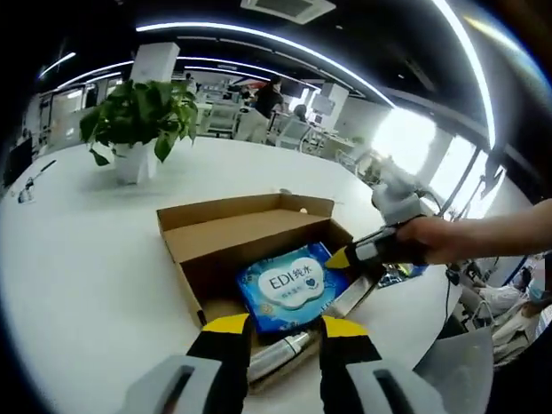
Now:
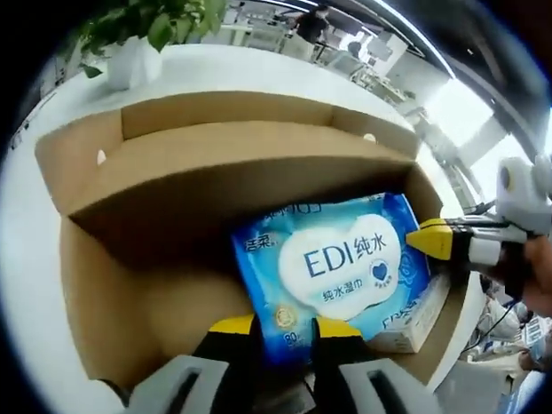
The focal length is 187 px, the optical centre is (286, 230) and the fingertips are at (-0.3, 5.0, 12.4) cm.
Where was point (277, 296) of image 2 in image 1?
[259, 299]
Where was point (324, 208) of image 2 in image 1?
[274, 259]
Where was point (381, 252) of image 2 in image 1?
[309, 274]
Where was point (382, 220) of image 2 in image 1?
[308, 259]
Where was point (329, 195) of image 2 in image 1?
[278, 251]
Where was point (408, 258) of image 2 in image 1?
[330, 274]
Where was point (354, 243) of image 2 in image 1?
[293, 272]
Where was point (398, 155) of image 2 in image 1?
[319, 217]
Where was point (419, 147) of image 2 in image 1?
[333, 207]
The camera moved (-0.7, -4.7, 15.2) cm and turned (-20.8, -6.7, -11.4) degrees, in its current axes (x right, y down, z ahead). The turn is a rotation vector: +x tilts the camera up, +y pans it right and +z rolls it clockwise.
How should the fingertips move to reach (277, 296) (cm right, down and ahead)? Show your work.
Match in image 1: (259, 299)
Lens distortion: small
Corrected for the turn = (259, 299) rotated by (20.8, 6.7, 11.4) degrees = (276, 224)
Disparity in y = 224 - 296 = -72 px
Pixels from centre = 224 - 230 = -6 px
Depth = (focal length × move down - pixels from centre × move ahead) / disparity = (187 × (-4.7) - (-6) × 15.2) / (-72) = (-878.9 - (-91.2)) / (-72) = -787.7 / (-72) = 10.9 cm
Right of the camera ≈ -0.6 cm
Down from the camera ≈ 4.0 cm
From the fingertips = (right, down, depth) - fingertips = (-0.6, 4.0, 10.9) - (-0.3, 5.0, 12.4) = (-0.3, -1.0, -1.5) cm
Between the fingers? maybe
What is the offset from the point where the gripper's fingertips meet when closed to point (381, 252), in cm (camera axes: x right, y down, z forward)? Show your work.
Match in image 1: (309, 274)
Lens distortion: too large to triangulate
Depth by eye ≈ 13.6 cm
Right of the camera ≈ 7.6 cm
Down from the camera ≈ 1.8 cm
From the fingertips = (right, down, depth) - fingertips = (7.6, 1.8, 13.6) - (-0.3, 5.0, 12.4) = (7.9, -3.2, 1.2) cm
Between the fingers? no
